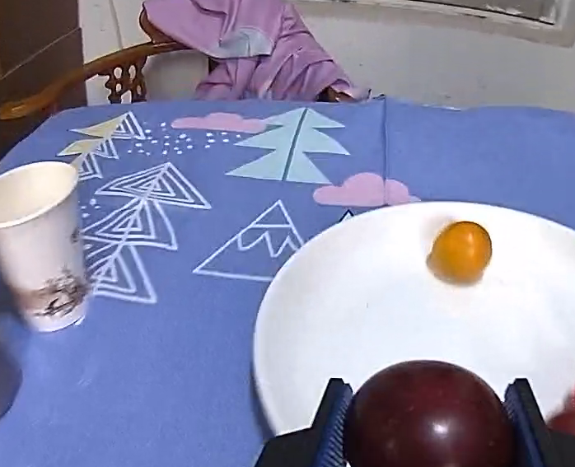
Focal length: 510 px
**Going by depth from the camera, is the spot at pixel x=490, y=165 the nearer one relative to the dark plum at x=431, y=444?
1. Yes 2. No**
2.

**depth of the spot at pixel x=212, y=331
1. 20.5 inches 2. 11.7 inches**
2.

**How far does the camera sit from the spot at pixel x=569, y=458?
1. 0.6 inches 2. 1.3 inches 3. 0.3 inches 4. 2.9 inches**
4.

